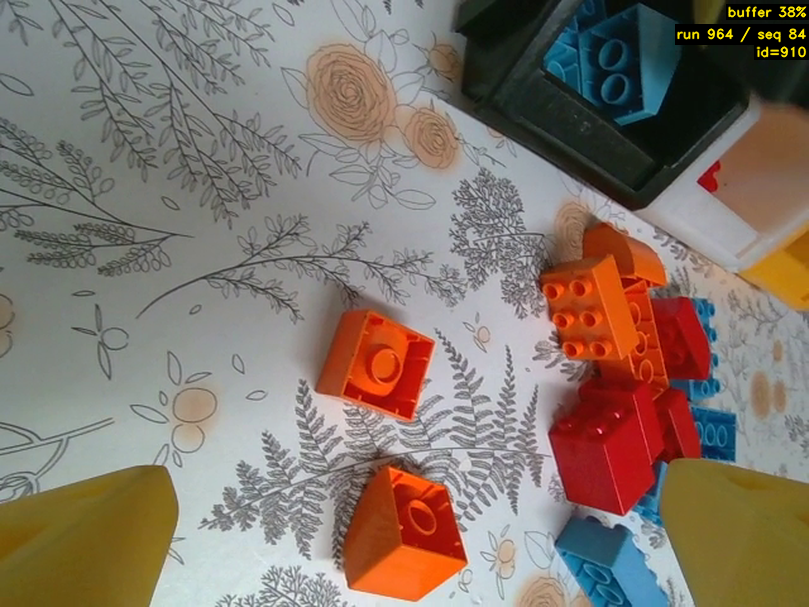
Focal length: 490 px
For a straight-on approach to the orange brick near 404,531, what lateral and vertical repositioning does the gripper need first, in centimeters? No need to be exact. Adjust 0 cm left and 7 cm down.
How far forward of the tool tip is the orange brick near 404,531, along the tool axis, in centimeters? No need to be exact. Still 5 cm.
